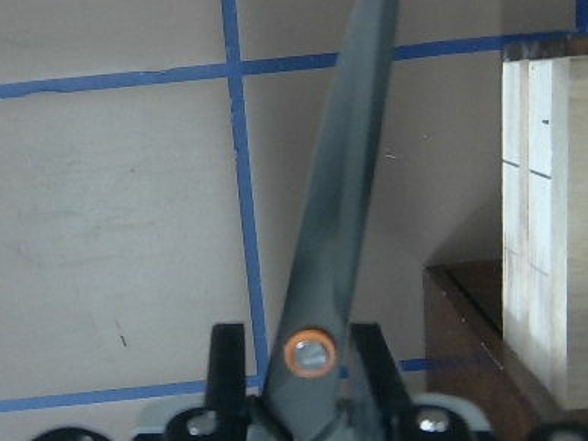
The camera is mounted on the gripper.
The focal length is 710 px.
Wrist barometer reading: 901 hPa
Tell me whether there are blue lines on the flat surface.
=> Yes, there are blue lines.
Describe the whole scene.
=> A long grey tool with an orange ring around its pivot extends away from the dark gripper parts at the bottom of the view. Below it is a pale grey surface marked with crossing blue lines. On the right are a light wooden object with dark markings and a dark brown wooden box-like object.
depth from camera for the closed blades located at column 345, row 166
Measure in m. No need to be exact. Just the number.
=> 0.14
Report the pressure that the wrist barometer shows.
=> The wrist barometer shows 901 hPa.
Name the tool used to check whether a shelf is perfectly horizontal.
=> A spirit level is used to check whether a shelf is horizontal.
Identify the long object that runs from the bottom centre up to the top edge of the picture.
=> It is a long grey tool that looks like a pair of closed blades with an orange-ringed pivot.
